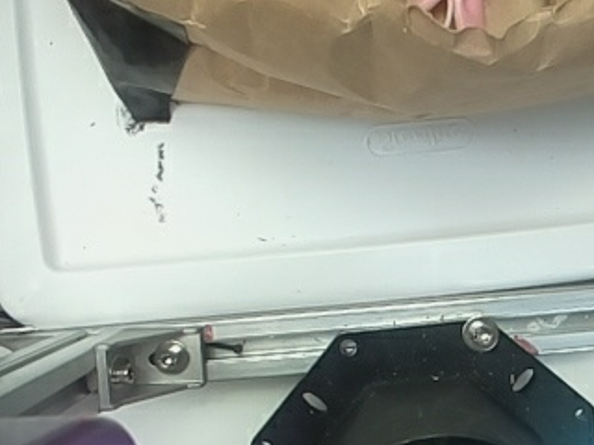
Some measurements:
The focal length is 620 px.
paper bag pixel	<344, 30>
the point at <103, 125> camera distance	299 millimeters
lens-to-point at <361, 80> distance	178 millimeters
